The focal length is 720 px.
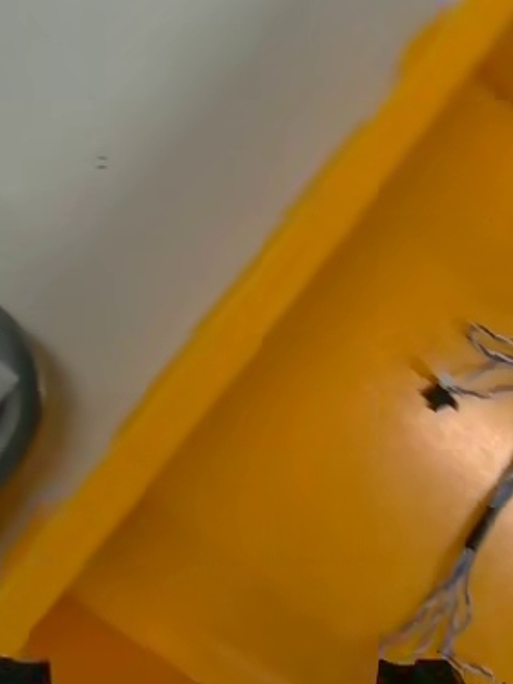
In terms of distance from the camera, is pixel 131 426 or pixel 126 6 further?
pixel 126 6

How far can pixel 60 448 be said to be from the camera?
27.3 cm

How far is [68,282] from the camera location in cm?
26.7

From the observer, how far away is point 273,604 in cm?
29.6

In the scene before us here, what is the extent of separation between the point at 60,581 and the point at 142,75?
181 millimetres

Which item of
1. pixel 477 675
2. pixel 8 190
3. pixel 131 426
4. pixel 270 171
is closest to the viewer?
pixel 131 426

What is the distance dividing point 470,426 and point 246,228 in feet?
0.41

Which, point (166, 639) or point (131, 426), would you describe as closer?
point (131, 426)

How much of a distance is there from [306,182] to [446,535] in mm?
159

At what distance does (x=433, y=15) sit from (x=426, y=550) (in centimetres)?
22.1

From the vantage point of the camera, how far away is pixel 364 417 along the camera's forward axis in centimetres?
29.7

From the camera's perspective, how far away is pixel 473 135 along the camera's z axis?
11.67 inches

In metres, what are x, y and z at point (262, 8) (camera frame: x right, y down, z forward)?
(0.002, -0.129, 0.274)

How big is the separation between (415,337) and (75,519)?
0.16 m

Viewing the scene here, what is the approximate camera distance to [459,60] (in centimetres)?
22.3

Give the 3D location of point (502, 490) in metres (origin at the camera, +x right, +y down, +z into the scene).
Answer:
(0.105, 0.063, 0.313)

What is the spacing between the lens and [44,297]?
0.27 m

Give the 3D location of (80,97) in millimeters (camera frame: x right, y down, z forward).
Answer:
(-65, -91, 261)

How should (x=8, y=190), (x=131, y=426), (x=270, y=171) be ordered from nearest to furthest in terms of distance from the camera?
(x=131, y=426) → (x=8, y=190) → (x=270, y=171)

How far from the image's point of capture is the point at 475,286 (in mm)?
302

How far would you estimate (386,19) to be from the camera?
287 millimetres

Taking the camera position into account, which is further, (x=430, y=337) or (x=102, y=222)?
(x=430, y=337)

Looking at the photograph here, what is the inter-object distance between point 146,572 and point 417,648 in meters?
0.12
